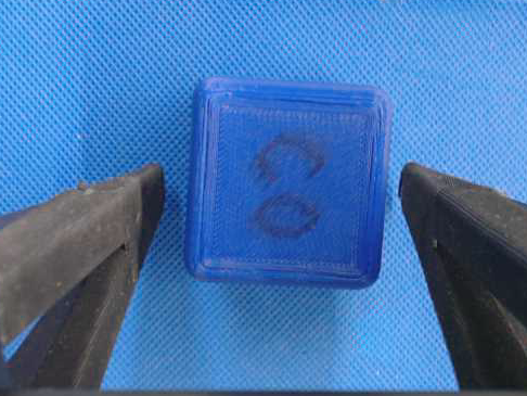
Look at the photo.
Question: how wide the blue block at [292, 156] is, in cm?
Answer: roughly 4 centimeters

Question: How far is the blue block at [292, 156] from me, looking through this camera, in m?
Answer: roughly 0.15 meters

